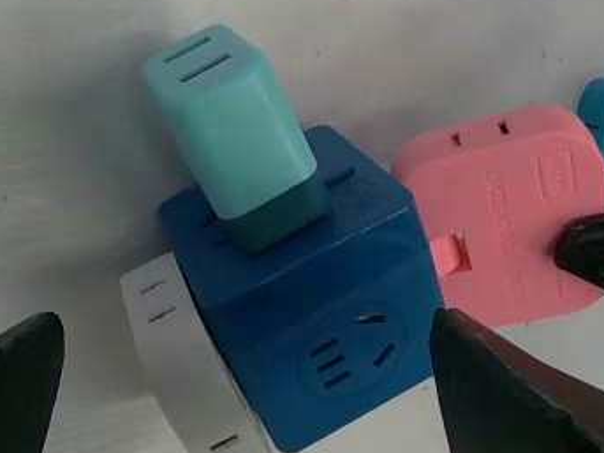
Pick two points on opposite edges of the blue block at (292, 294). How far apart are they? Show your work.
True size ≈ 5.7 cm
Edges: (211, 335), (421, 232)
Size in pixels = √((421 − 211)² + (335 − 232)²) = 234 px
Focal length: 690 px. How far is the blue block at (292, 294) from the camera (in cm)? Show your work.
Depth = focal length × true size ÷ size in pixels = 690 × 5.7 ÷ 234 = 16.8 cm
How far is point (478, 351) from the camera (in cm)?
11.5
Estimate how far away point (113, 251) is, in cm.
20.1
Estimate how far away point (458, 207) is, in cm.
18.4
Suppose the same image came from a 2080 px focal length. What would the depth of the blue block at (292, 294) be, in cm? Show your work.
Depth = focal length × true size ÷ size in pixels = 2080 × 5.7 ÷ 234 = 50.7 cm
